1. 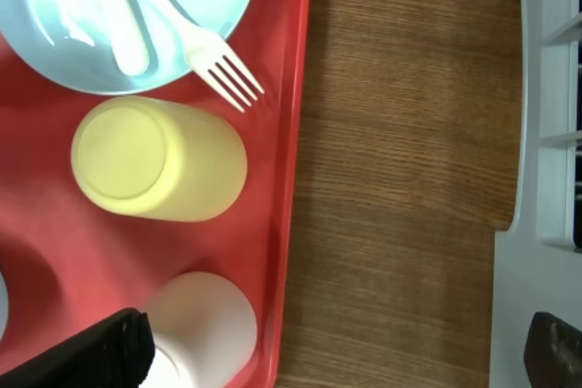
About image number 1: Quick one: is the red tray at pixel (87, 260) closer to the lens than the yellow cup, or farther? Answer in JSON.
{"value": "farther"}

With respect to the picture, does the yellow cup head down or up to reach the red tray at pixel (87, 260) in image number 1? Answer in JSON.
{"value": "down"}

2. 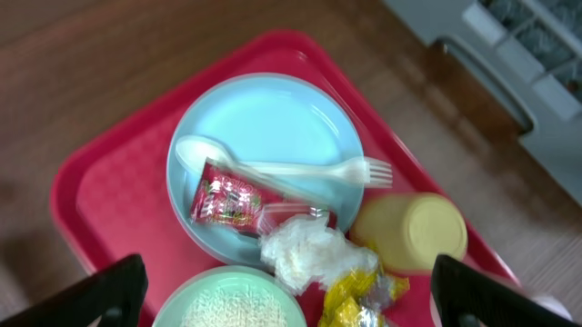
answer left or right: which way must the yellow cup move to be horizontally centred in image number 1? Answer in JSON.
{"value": "right"}

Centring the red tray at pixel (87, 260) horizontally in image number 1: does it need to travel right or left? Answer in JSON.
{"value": "right"}

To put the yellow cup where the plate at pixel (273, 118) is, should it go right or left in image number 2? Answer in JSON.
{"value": "left"}

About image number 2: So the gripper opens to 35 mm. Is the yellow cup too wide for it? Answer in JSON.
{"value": true}

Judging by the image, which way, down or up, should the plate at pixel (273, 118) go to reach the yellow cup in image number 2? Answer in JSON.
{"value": "down"}

